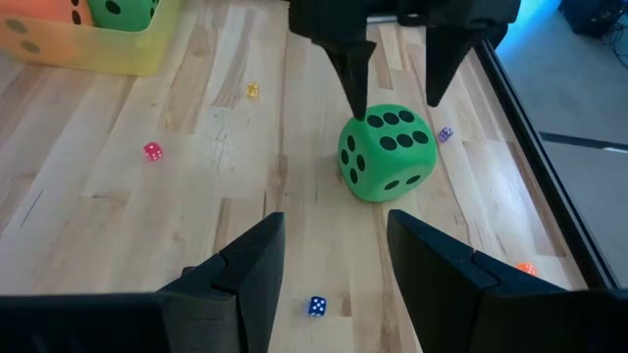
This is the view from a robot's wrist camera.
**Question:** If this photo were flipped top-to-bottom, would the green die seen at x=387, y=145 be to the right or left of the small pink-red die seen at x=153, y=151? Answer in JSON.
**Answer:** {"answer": "right"}

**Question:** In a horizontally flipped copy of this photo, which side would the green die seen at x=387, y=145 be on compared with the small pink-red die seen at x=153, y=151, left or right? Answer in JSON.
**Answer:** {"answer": "left"}

